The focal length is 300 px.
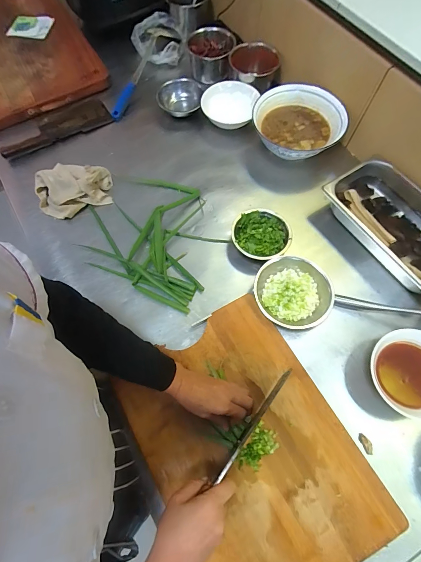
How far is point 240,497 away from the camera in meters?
0.466

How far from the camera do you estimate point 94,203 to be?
2.303 ft

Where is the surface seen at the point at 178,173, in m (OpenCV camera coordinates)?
(-0.085, -0.263, 0.750)

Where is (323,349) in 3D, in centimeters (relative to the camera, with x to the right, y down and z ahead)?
(21.5, 13.6, 58.9)

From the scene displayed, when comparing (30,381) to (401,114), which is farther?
(401,114)

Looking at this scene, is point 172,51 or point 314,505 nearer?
point 314,505

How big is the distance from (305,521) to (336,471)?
0.093 metres

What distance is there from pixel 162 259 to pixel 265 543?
20.56 inches

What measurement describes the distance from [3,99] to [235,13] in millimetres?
707

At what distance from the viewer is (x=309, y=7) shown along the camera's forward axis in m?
0.888

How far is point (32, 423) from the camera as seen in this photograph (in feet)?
0.629

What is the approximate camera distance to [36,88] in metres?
0.890

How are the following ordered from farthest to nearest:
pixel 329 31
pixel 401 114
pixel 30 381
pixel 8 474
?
pixel 329 31, pixel 401 114, pixel 30 381, pixel 8 474

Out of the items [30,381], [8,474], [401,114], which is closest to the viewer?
[8,474]

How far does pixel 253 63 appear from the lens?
90.1 centimetres

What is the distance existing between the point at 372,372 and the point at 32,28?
150.7 cm

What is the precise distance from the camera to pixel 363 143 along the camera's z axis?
0.773 m

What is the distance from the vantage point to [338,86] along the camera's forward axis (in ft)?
3.817

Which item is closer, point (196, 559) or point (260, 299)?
point (196, 559)

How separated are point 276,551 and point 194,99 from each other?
40.69 inches

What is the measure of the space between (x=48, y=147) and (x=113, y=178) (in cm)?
22.8

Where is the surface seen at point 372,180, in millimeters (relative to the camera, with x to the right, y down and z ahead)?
(362, -224, 721)

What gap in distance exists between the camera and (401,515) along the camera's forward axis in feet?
1.558
